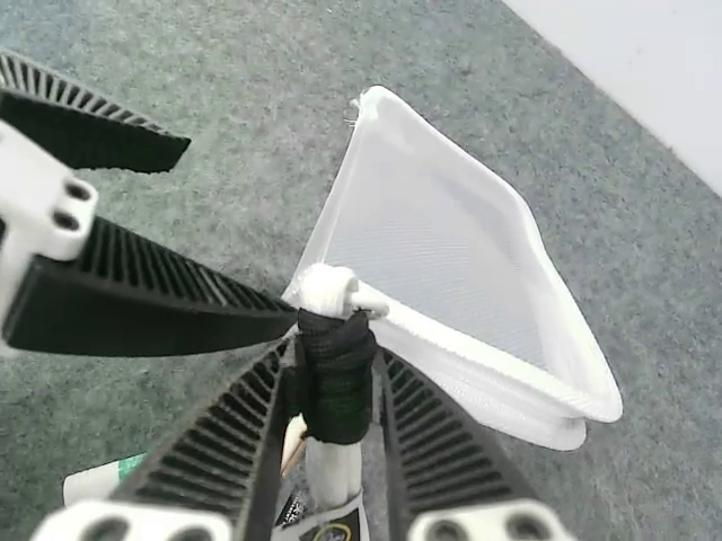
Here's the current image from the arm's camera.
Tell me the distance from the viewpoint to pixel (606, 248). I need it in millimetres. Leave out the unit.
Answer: 351
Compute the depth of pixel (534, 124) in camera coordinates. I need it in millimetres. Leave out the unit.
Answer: 387
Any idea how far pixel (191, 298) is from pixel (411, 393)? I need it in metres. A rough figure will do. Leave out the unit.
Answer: 0.05
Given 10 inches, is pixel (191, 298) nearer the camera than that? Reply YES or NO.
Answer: YES.
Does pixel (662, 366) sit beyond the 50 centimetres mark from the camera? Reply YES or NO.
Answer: NO.
